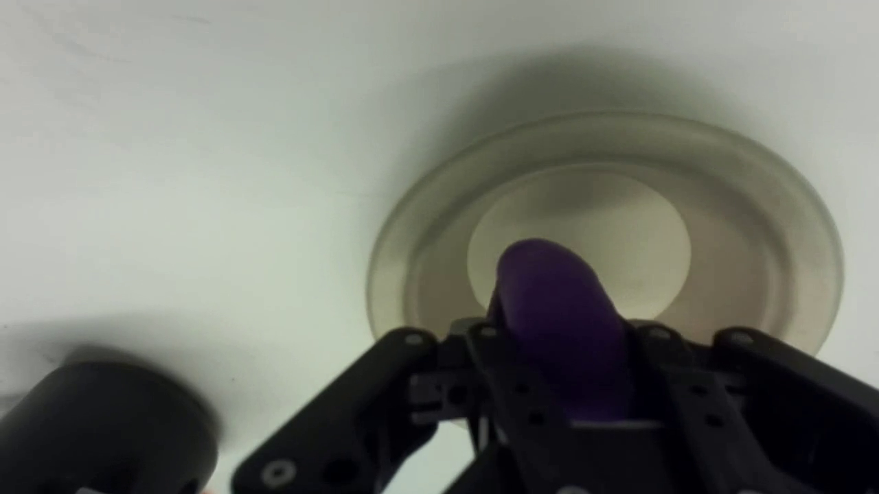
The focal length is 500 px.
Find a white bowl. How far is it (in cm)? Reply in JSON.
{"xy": [688, 213], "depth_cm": 18.2}
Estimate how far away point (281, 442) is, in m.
0.090
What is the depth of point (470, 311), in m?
0.217
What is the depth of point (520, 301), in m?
0.147
